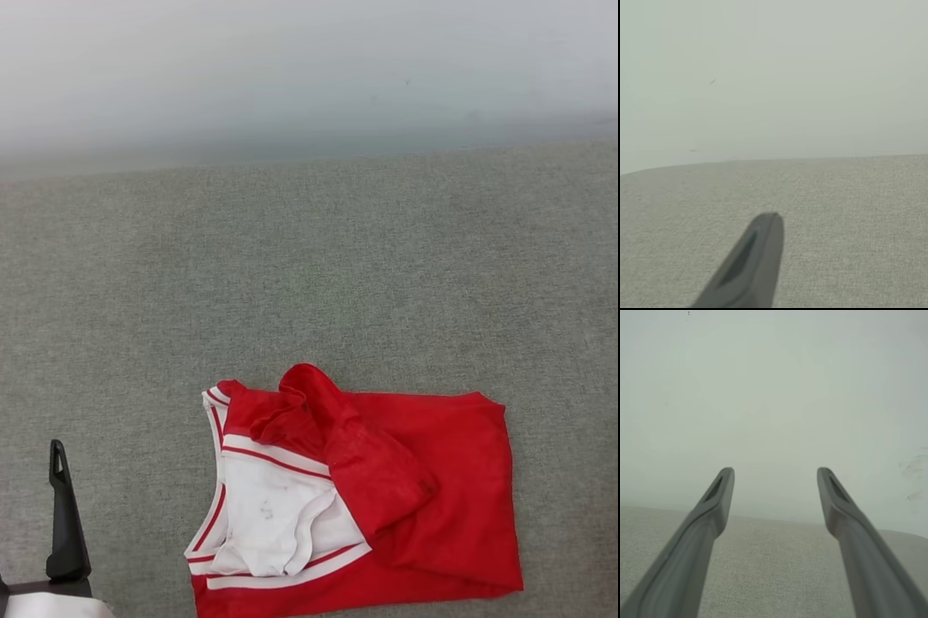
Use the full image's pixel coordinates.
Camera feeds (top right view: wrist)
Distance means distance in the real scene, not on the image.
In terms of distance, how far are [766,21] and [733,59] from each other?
7.9cm

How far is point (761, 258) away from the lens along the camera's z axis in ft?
0.30

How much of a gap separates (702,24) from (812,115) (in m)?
0.20

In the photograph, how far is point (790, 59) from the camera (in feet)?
2.17

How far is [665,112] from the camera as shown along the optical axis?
772 millimetres

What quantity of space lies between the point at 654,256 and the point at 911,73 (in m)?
0.42

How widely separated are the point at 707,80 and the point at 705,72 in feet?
0.04

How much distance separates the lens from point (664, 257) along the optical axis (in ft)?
1.19

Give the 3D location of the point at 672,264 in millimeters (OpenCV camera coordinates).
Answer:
(-74, 84, 351)

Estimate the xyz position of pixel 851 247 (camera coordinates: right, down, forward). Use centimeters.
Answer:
(5.7, 6.9, 31.9)

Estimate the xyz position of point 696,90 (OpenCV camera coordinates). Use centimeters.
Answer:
(-11.3, -9.7, 73.5)

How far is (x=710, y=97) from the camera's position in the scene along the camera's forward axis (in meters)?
0.73

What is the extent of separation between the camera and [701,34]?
27.25 inches

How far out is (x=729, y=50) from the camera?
68.8 cm

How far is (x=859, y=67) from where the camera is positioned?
63.2 cm

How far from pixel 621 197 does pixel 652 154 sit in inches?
12.87

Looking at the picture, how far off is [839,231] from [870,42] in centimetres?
35.8

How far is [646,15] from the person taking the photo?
708mm
